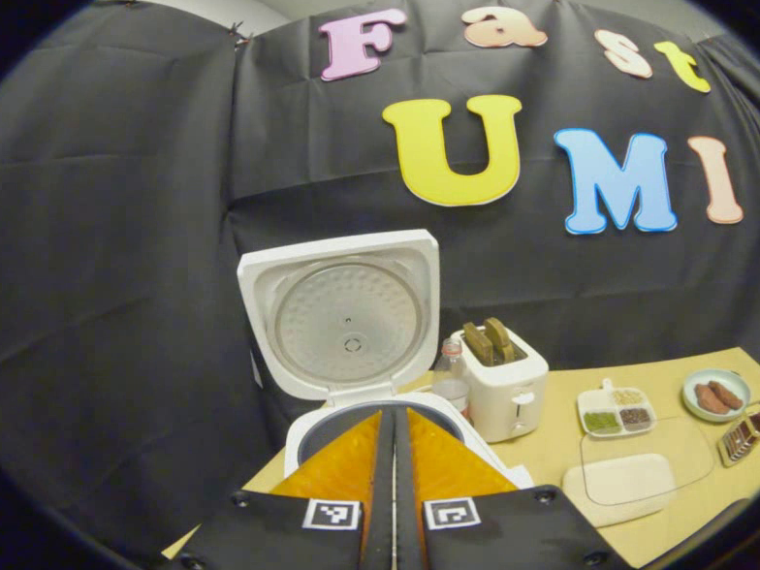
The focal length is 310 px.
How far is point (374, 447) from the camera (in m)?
0.106
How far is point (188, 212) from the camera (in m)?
0.739
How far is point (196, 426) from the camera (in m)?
0.662
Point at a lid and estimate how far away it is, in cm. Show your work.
Pixel: (339, 293)
Endpoints: (253, 334), (438, 307)
Apparent span = √((438 − 253)² + (334 − 307)²) = 187 px
True span ≈ 26.1 cm
Distance = focal length × true span / apparent span = 310 × 26.1 / 187 = 43.3 cm
